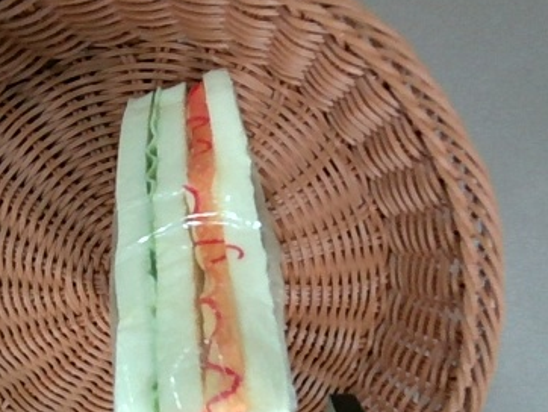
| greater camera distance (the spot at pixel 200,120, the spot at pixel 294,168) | the spot at pixel 294,168 |
